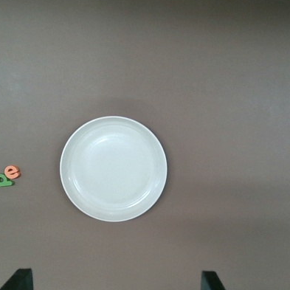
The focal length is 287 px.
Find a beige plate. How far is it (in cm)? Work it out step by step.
Position in the image: (114, 169)
Edge pixels: (75, 130), (151, 207)
Size in the image = sqrt((151 - 75)^2 + (207 - 130)^2) = 108 px
Real size: about 20.1 cm
Depth = focal length * real size / size in the image = 287 * 20.1 / 108 = 53.4 cm
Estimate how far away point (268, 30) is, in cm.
51.7
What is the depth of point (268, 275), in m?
0.594
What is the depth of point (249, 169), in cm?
55.8
